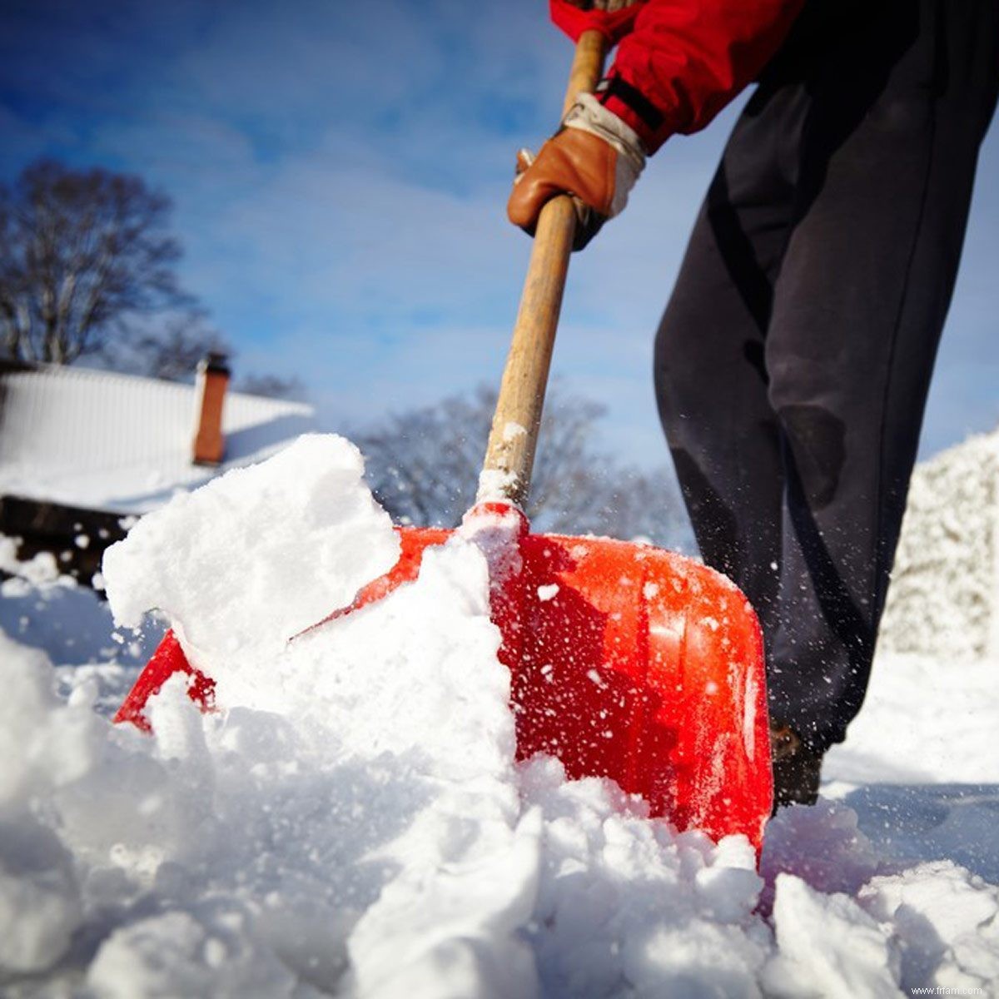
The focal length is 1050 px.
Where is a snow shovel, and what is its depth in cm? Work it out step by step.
Position in the image: (594, 611)
Edges: (576, 48), (690, 827)
Apparent size = √((690 − 576)² + (827 − 48)²) = 787 px
Actual size ≈ 75.1 cm
Distance = focal length × actual size ÷ apparent size = 1050 × 75.1 ÷ 787 = 100.2 cm
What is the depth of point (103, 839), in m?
0.725
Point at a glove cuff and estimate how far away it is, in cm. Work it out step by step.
Position in the image: (606, 129)
Edges: (574, 104), (644, 159)
Apparent size = √((644 − 574)² + (159 − 104)²) = 89 px
Actual size ≈ 10.8 cm
Distance = focal length × actual size ÷ apparent size = 1050 × 10.8 ÷ 89 = 127.4 cm
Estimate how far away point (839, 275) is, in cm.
119.7
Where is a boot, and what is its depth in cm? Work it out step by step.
Position in the image: (792, 768)
Edges: (782, 723), (800, 804)
Apparent size = √((800 − 782)² + (804 − 723)²) = 83 px
Actual size ≈ 9.2 cm
Distance = focal length × actual size ÷ apparent size = 1050 × 9.2 ÷ 83 = 116.4 cm
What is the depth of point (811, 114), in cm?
128.5
